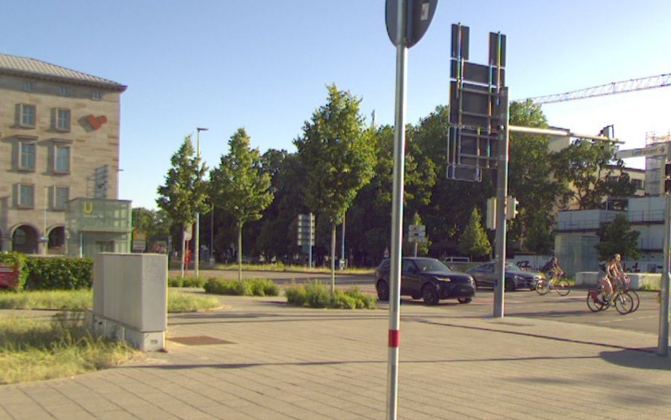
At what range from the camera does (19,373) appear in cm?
778

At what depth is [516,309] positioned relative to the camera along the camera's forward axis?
22086 millimetres

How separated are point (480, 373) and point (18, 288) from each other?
18.4 m

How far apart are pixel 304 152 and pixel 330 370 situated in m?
14.3

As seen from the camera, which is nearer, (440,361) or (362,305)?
(440,361)

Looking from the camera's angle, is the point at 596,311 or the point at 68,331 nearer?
the point at 68,331

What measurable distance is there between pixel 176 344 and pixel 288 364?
102 inches

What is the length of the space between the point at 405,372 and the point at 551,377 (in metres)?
1.79

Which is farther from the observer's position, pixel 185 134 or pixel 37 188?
pixel 37 188

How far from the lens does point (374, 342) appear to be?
1223 cm

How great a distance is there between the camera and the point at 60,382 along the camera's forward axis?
728cm

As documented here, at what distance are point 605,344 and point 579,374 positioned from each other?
3946 mm

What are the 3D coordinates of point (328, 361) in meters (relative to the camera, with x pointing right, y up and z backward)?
(-0.10, -1.94, -9.67)

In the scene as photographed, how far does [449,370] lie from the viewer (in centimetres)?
923

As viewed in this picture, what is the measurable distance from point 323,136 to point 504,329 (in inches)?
354

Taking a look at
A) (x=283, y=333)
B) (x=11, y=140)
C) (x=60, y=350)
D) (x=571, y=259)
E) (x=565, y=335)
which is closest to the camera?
(x=60, y=350)

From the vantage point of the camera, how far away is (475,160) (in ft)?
67.4

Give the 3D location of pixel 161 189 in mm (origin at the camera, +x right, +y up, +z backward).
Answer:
(-8125, 880, -34427)

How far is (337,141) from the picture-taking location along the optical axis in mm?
21669

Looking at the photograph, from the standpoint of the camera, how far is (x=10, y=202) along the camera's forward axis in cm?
7816

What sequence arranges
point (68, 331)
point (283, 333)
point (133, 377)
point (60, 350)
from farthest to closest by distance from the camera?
point (283, 333), point (68, 331), point (60, 350), point (133, 377)

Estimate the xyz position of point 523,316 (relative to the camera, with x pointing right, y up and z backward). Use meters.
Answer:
(5.13, -2.76, -19.71)

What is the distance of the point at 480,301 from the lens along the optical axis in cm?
2624
